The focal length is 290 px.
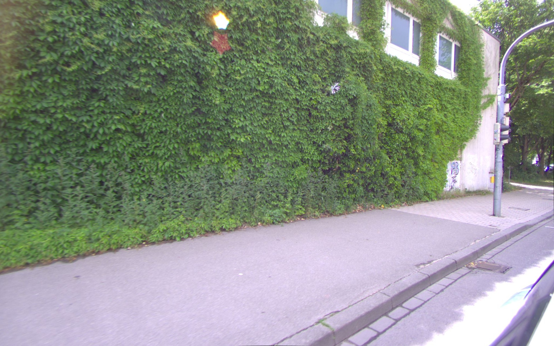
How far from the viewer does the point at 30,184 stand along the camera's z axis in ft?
14.1

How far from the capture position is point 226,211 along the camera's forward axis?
587cm

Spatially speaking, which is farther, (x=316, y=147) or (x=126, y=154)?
(x=316, y=147)

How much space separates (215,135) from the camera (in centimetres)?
612

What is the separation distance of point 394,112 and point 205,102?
23.1ft

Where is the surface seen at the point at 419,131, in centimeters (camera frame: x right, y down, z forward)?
(522, -132, 1022)

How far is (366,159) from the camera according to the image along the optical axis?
9.06 meters

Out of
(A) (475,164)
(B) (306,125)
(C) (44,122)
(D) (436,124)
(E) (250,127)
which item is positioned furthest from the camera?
(A) (475,164)

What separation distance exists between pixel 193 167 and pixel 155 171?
748 millimetres

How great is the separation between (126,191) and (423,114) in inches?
415

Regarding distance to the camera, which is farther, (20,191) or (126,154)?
(126,154)

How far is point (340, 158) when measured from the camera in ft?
27.3

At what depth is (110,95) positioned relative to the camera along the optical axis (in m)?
4.86

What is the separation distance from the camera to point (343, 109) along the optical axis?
26.2 ft

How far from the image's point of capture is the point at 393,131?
10203 millimetres

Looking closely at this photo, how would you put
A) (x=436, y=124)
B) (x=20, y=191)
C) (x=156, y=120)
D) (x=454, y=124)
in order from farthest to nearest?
(x=454, y=124)
(x=436, y=124)
(x=156, y=120)
(x=20, y=191)

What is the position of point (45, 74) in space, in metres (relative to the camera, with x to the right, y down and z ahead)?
(-3.56, -1.43, 4.47)

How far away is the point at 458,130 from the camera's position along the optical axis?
13.1m

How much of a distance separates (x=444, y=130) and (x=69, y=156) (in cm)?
1323

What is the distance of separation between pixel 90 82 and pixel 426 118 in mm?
10863

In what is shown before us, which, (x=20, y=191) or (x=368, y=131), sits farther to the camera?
(x=368, y=131)

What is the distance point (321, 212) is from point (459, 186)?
10.1 m

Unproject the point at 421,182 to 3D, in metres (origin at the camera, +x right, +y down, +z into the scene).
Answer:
(5.63, 0.46, 10.91)
